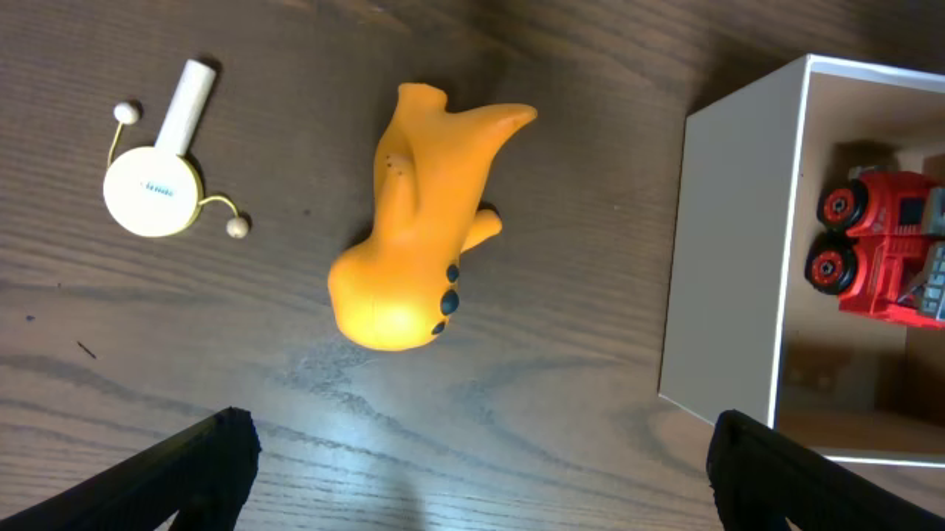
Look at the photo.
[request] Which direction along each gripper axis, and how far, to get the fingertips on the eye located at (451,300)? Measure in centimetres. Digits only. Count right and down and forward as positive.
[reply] -1.2, 5.0, 14.0
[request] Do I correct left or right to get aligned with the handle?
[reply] left
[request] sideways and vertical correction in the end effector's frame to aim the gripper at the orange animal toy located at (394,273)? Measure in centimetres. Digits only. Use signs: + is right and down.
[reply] -3.9, 3.4
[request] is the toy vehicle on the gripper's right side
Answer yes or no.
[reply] yes
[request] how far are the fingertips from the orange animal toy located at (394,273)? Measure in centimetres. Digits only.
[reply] 14.6
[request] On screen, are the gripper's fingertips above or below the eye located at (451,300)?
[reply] below
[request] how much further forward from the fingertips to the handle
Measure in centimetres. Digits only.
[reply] 21.4
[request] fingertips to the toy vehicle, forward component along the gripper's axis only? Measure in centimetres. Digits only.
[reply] 19.2
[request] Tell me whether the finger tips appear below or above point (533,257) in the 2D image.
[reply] below
